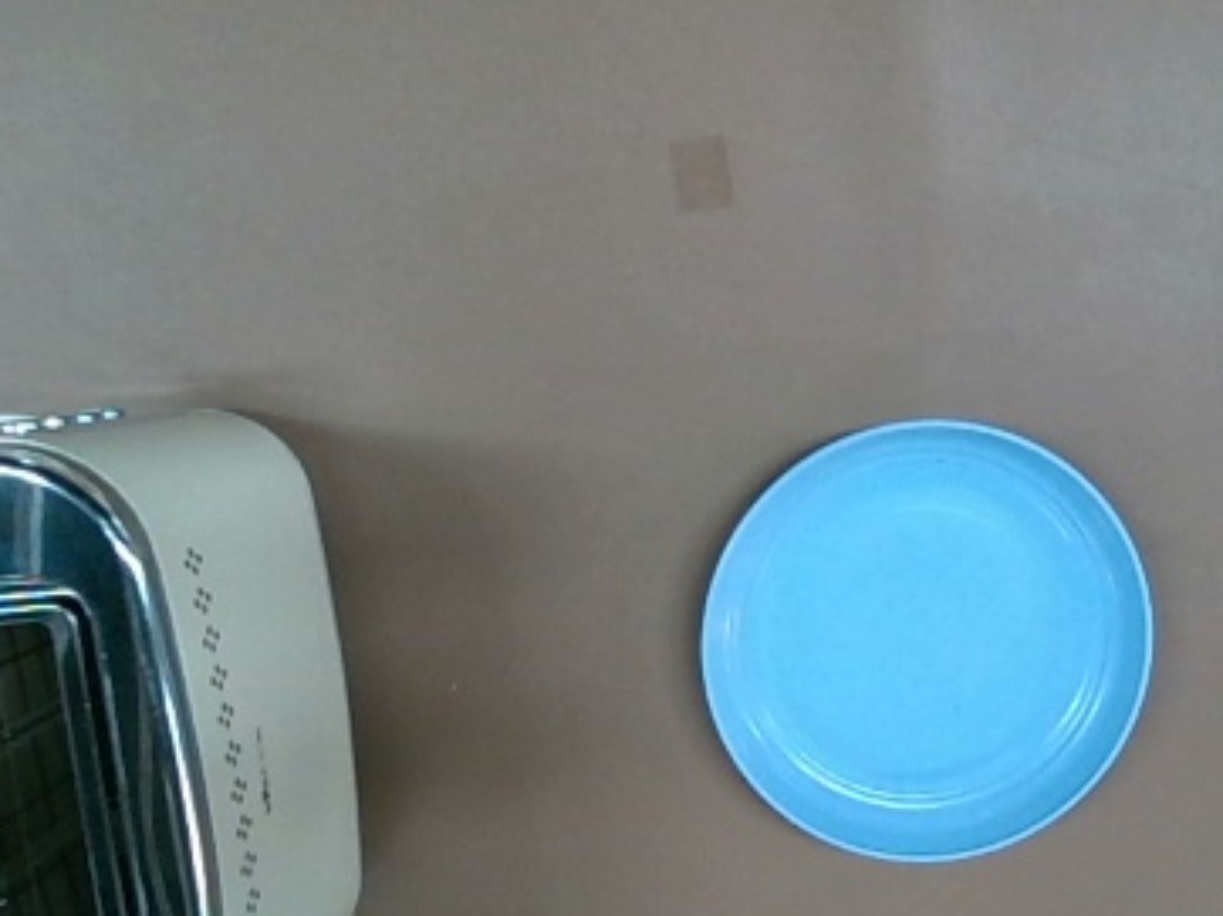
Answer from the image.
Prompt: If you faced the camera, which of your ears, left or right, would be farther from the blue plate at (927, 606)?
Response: right

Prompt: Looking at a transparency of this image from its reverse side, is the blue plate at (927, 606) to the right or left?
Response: left

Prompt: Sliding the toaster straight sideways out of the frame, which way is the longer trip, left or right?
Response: right

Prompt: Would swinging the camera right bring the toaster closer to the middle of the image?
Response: no

